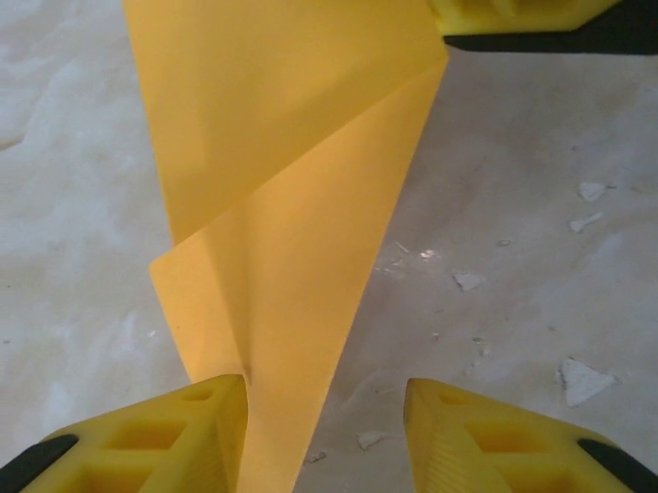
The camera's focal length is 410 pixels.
Q1. What depth would a depth sensor at the camera report for the spot at pixel 172,211?
A1. 13.0 centimeters.

Q2. How much distance separates the camera from the spot at pixel 460,321?
A2. 12.1 centimeters.

Q3. How far away does the spot at pixel 266,319 sit from the point where this was shot?
A3. 10.8 centimeters.

Q4. How far off is the spot at pixel 495,143 from whoever took this picture?
A4. 12.7 centimeters.

Q5. Tell me if the spot at pixel 652,134 is beyond 5.4 centimeters from the camera. Return a boolean.
A5. True

Q6. Of the spot at pixel 625,447 and the spot at pixel 56,58, which lies nearer to the camera?
A6. The spot at pixel 625,447.

Q7. Can you measure the spot at pixel 625,447 to the spot at pixel 460,321?
A7. 5.7 centimeters.

